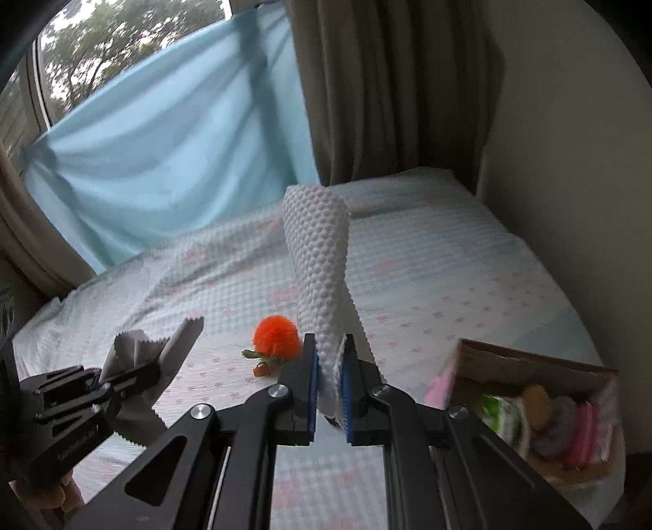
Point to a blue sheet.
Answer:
(163, 155)

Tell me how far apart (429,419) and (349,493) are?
0.289 m

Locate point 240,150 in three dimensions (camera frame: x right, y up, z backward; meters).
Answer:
(-0.283, 0.418, -0.722)

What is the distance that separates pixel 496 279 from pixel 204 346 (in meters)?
0.561

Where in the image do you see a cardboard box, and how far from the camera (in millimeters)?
(530, 367), 226 millimeters

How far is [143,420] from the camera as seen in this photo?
11.9cm

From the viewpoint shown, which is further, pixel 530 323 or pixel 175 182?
pixel 175 182

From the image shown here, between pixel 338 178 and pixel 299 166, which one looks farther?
pixel 299 166

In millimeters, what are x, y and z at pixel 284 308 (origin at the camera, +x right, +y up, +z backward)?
(-74, -56, -442)

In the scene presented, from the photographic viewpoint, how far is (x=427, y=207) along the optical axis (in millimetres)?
547

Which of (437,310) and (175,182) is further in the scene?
(175,182)

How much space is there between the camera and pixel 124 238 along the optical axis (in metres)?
0.787

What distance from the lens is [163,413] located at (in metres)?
0.331

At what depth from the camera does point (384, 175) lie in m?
0.703

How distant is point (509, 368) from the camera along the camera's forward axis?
0.805ft

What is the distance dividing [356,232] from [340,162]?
263 millimetres

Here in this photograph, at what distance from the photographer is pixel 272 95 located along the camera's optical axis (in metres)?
0.616

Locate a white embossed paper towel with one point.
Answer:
(322, 265)

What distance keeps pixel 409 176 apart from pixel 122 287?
0.876m

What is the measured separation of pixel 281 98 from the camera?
62.5 centimetres

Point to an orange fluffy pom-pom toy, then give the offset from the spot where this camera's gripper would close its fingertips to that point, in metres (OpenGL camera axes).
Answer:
[277, 336], offset (-0.070, -0.049, -0.220)

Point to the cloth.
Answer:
(163,347)

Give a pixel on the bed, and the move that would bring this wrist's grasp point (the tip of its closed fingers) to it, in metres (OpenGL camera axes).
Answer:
[448, 265], offset (0.233, 0.058, -0.308)
